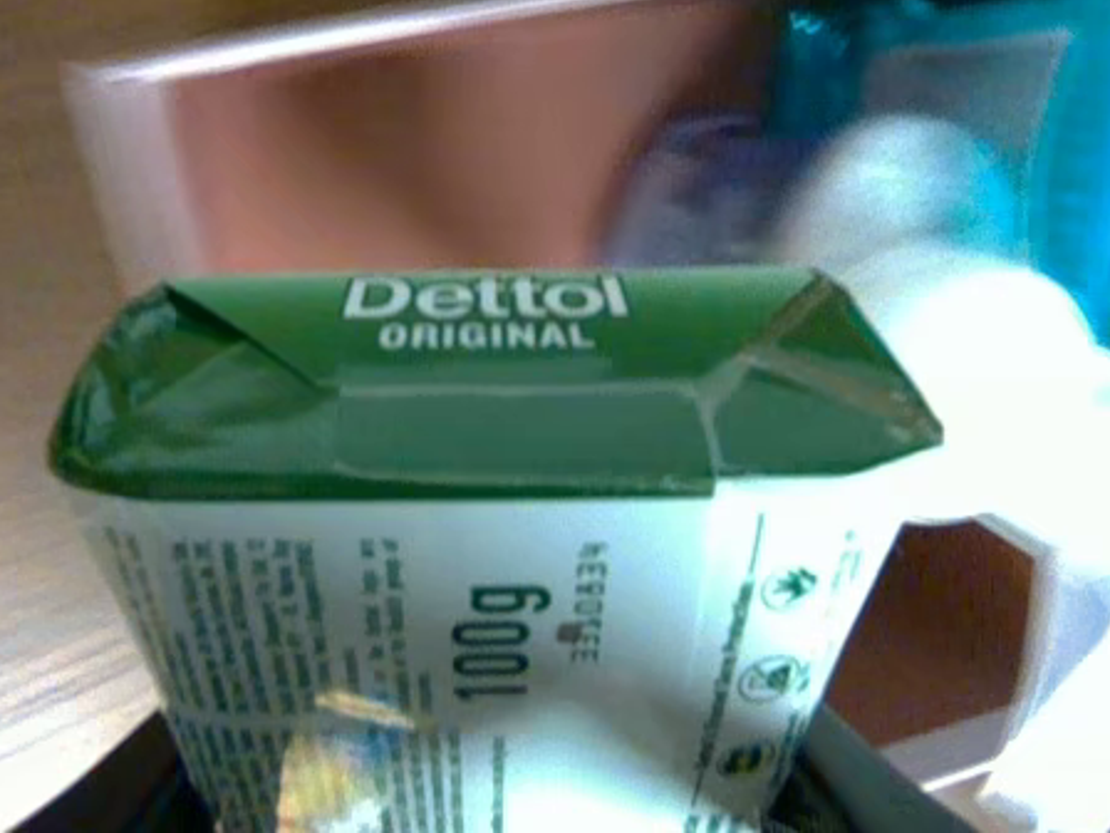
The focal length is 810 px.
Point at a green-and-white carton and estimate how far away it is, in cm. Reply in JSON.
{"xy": [489, 509], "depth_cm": 5.0}
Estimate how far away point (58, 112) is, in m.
0.199
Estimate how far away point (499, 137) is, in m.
0.220
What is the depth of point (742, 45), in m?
0.224
